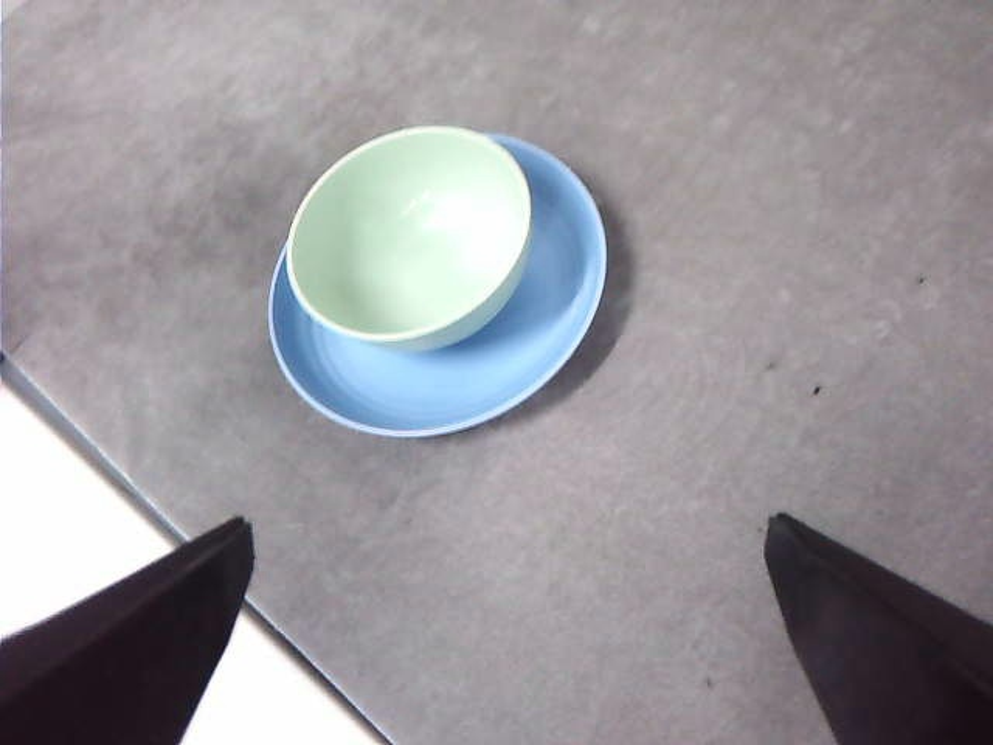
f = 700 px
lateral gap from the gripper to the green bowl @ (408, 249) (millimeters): 61 to the left
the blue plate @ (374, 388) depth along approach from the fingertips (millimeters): 261
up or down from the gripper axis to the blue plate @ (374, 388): down
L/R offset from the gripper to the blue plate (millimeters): 76 to the left
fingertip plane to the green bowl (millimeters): 319
